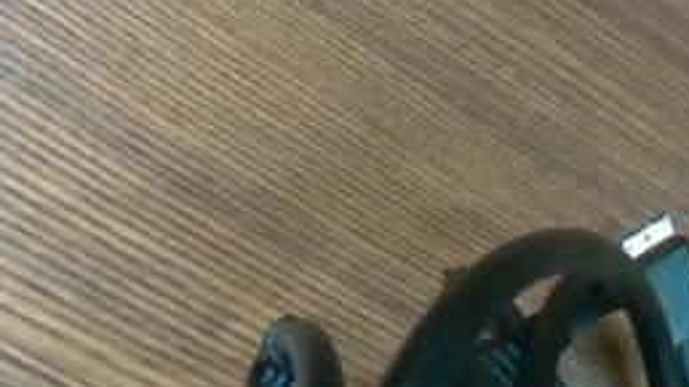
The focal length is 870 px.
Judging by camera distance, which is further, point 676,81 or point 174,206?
point 676,81

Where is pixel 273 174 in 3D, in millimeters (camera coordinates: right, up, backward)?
(-16, 4, -194)

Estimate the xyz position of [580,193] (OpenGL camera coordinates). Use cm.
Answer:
(6.0, -0.1, -22.4)

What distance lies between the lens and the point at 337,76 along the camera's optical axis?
0.203 m

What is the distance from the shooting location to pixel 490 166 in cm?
21.5

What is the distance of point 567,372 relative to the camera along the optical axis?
21.6cm

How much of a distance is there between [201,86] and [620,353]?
125 millimetres

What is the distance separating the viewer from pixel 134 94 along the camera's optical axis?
0.606 ft

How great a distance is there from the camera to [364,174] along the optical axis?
20.2cm

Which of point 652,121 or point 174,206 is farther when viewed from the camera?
point 652,121

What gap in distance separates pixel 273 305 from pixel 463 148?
61 mm

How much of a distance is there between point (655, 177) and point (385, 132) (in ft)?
0.258

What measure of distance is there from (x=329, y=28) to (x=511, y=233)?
66 millimetres

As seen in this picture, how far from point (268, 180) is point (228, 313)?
3.1 cm

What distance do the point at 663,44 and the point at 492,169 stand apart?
64mm

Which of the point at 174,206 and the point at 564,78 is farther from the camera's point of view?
the point at 564,78

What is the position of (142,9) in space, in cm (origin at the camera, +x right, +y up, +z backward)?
(-4.3, 3.8, -18.8)

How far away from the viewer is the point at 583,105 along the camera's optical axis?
228 millimetres

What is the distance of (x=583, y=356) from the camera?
21.8 centimetres

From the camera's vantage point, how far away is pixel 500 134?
8.55 inches

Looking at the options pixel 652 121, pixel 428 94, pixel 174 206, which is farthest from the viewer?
pixel 652 121

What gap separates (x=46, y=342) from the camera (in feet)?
0.559

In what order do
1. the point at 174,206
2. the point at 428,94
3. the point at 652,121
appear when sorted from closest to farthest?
the point at 174,206 < the point at 428,94 < the point at 652,121
